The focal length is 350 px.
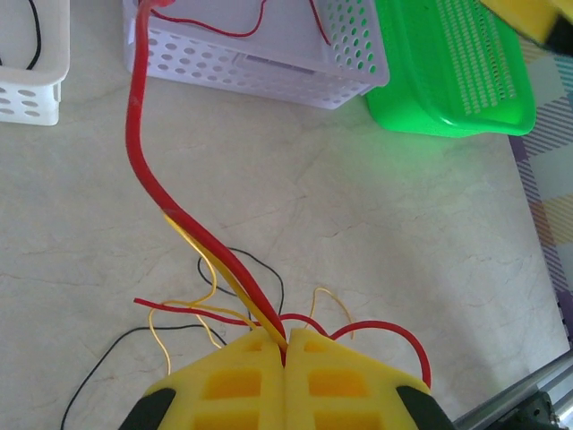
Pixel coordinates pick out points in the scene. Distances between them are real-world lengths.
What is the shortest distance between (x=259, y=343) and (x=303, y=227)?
0.29m

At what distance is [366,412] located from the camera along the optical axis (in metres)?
0.06

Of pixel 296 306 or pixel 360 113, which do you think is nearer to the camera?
pixel 296 306

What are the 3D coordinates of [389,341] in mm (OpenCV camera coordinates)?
(119, 139, 388)

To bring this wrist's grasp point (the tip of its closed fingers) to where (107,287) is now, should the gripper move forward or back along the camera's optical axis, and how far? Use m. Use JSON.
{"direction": "forward", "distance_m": 0.172}

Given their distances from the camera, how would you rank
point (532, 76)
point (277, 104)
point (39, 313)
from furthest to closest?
point (532, 76), point (277, 104), point (39, 313)

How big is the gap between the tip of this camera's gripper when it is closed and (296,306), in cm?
25.4

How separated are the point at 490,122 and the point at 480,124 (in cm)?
2.3

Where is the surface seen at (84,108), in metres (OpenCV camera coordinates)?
(-0.161, -0.088, 0.285)

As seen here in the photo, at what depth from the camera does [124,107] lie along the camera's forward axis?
11.88 inches

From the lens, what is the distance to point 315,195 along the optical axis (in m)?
0.38

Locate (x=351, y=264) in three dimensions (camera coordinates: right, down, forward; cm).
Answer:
(7.7, 5.3, 38.7)

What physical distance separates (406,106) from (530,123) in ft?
0.70

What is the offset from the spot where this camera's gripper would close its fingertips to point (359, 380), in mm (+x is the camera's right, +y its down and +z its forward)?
(15, -3, -24)

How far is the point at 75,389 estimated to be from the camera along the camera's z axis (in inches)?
9.47

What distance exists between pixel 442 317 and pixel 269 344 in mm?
427

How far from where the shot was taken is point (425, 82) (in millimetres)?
535

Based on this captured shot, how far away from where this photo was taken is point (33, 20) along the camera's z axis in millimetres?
279

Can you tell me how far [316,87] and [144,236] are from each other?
222mm

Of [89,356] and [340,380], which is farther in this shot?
[89,356]

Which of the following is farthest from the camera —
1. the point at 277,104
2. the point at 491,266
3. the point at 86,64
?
the point at 491,266

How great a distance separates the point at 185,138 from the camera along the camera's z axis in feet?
1.06

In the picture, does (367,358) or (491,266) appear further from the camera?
(491,266)

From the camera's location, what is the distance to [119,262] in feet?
0.90

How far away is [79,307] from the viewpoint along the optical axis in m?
0.25

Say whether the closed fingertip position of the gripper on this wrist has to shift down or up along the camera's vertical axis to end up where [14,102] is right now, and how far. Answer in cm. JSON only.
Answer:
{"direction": "up", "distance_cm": 10.9}

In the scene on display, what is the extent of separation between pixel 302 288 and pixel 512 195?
1.520 ft
